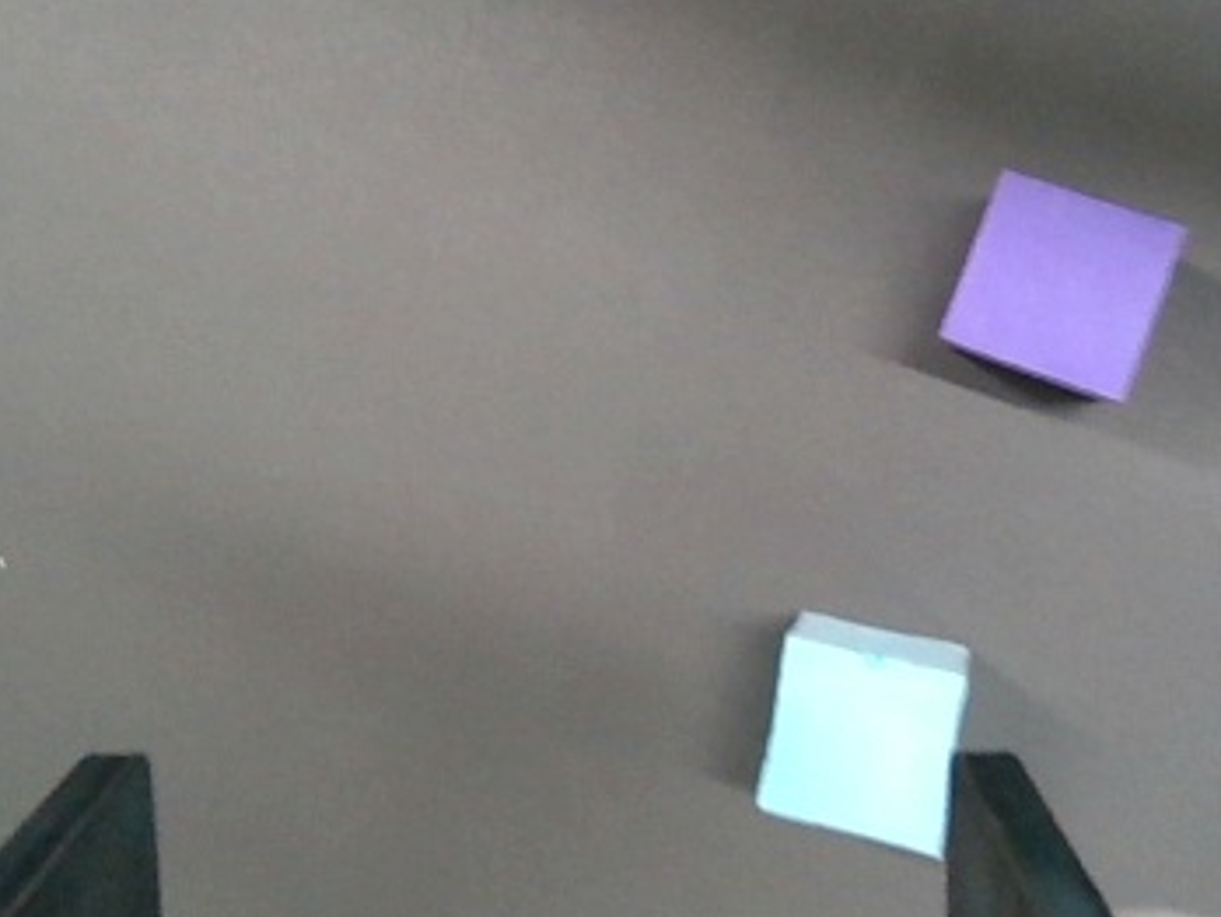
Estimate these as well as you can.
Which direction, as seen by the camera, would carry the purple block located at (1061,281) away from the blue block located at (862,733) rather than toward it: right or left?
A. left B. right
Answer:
B
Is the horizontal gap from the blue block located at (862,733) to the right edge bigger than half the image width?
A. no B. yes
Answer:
A
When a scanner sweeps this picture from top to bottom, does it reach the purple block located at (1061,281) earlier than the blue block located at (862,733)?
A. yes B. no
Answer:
A
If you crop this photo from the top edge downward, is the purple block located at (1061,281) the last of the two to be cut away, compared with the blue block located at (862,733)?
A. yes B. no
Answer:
B
